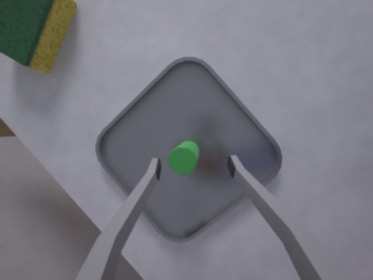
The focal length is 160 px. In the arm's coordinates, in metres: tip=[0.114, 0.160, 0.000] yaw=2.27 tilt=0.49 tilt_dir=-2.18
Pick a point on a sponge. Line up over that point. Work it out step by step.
Sponge: at (34, 30)
Where the gripper would land: (197, 152)
Offset right in the picture ~ -0.209 m
Offset up in the picture ~ 0.172 m
Picture right, in the arm's axes = (cos(yaw), sin(yaw)) = (cos(2.27), sin(2.27)) = (-0.644, 0.765)
Picture up, in the arm's axes = (-sin(yaw), cos(yaw)) = (-0.765, -0.644)
Move = offset right * picture right + offset up * picture up = -0.209 * (-0.644, 0.765) + 0.172 * (-0.765, -0.644) = (0.003, -0.271) m
Target = tip + move = (0.114, 0.160) + (0.003, -0.271) = (0.117, -0.111) m
Length of the move = sqrt(0.003**2 + (-0.271)**2) = 0.271 m
Lined up to begin with (within 0.02 m)? 0.271 >= 0.02, so no
